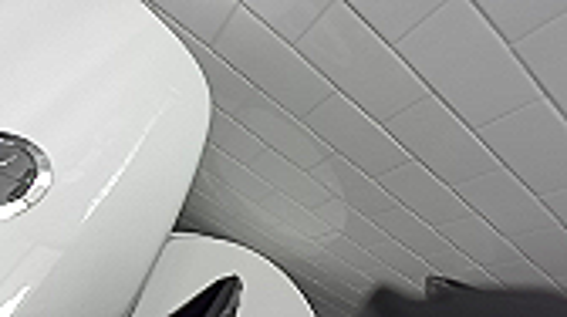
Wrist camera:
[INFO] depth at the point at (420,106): 36.2 centimeters
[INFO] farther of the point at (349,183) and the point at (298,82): the point at (349,183)
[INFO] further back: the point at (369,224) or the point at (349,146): the point at (369,224)
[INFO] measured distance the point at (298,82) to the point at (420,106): 15.1 centimeters
